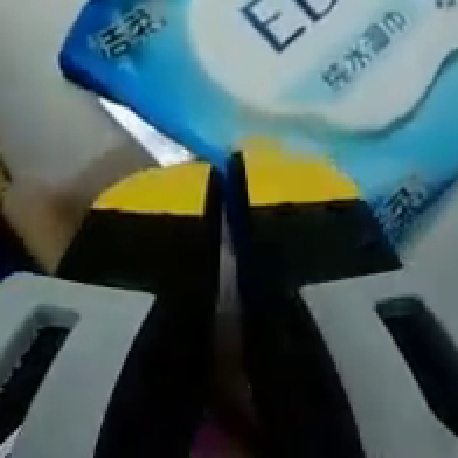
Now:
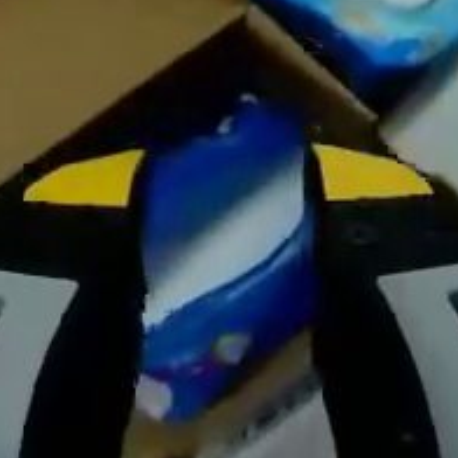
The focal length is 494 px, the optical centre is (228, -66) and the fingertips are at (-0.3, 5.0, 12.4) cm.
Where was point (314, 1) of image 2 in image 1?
[186, 115]
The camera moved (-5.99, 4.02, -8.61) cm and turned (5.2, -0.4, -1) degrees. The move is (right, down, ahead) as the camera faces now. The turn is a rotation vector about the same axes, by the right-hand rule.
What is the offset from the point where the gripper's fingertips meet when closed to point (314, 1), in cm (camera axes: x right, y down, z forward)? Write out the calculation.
Match in image 1: (186, 115)
Lens distortion: large, but it mostly cancels out here
With the camera's turn undone = (186, 115) rotated by (-5.2, 0.4, 1) degrees = (184, 167)
Shift in y = 167 - 1 = 166 px
Pixels from centre = 167 - (-66) = 233 px
Depth = (focal length * move down - pixels from centre * move ahead) / shift = (494 * 4.02 - 233 * (-8.61)) / 166 = (1985.88 - (-2006.13)) / 166 = 3992.01 / 166 = 24.0 cm
Right of the camera = (x - centre x) * depth / focal length = (314 - 228) * 24.0 / 494 = 4.2 cm
Down from the camera = (y - centre y) * depth / focal length = (1 - (-66)) * 24.0 / 494 = 3.3 cm
Offset = (right, down, depth) - fingertips = (4.2, 3.3, 24.0) - (-0.3, 5.0, 12.4) = (4.5, -1.7, 11.6) cm
If I closed now, would that point be between the fingertips? no
